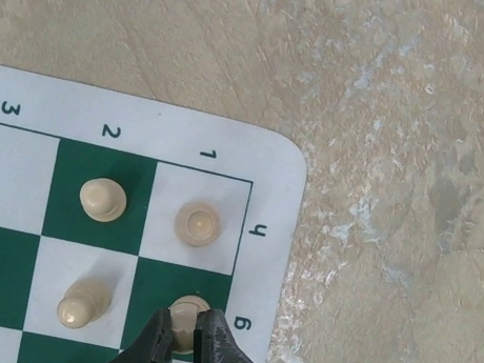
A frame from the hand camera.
**What's the z-distance of the pawn near x=103, y=197 from the camera? Round it. Tell me briefly.**
About 6 in.

